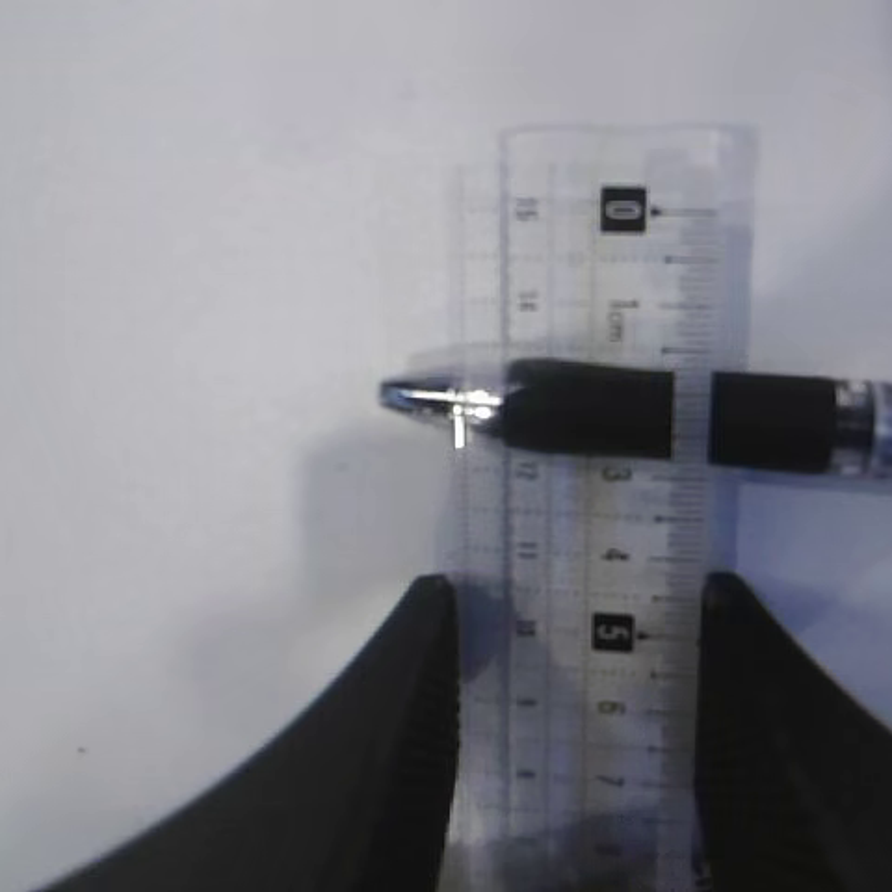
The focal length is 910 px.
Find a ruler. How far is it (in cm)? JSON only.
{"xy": [603, 249], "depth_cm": 10.9}
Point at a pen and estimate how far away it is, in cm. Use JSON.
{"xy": [772, 422], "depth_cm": 10.5}
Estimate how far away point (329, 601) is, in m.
0.12
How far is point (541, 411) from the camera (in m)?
0.11
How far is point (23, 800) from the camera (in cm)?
13.6
